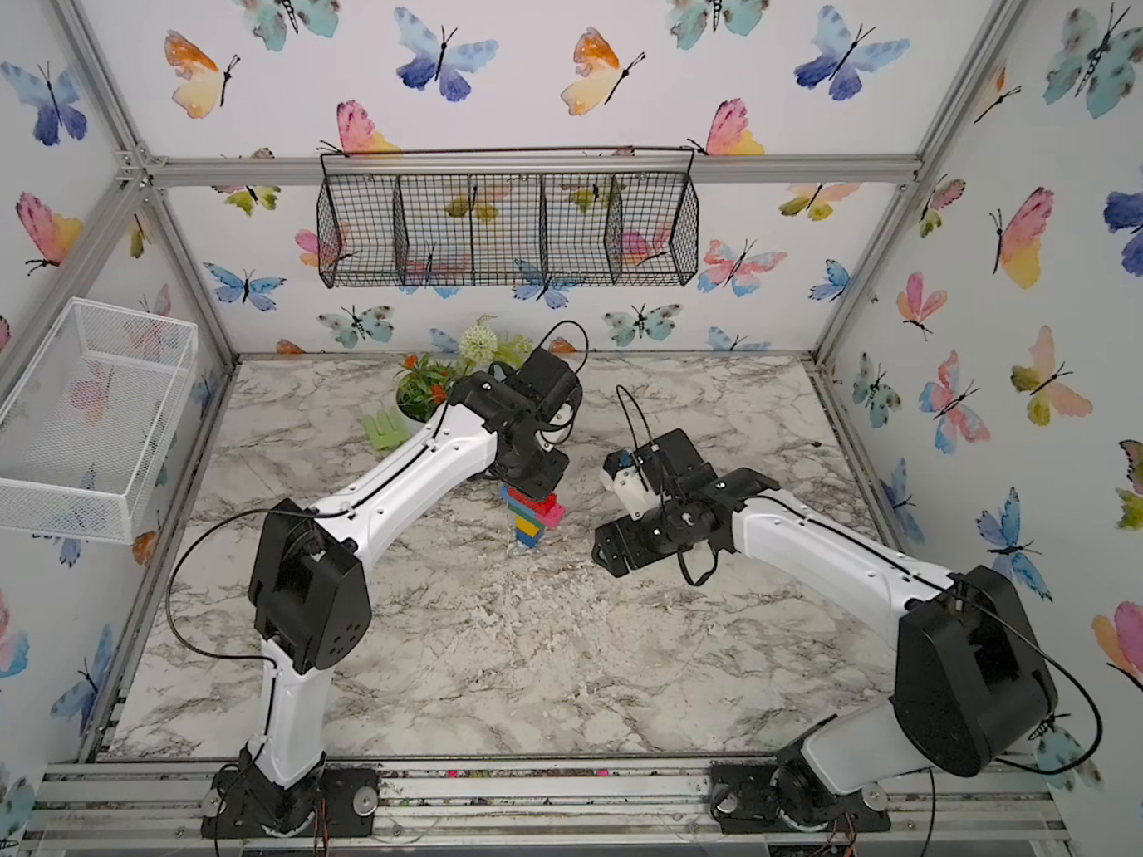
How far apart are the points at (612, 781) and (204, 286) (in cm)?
102.3
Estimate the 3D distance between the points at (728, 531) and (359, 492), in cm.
36.0
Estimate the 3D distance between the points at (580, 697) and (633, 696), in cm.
7.2
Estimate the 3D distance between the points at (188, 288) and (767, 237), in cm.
101.4
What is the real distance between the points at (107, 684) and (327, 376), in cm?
60.3
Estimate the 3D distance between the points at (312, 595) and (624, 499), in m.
0.45
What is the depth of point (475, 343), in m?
0.99
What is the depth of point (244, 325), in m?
1.21
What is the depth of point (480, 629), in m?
0.90
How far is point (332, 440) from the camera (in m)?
1.11
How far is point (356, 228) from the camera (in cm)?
100.9
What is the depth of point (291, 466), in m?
1.07
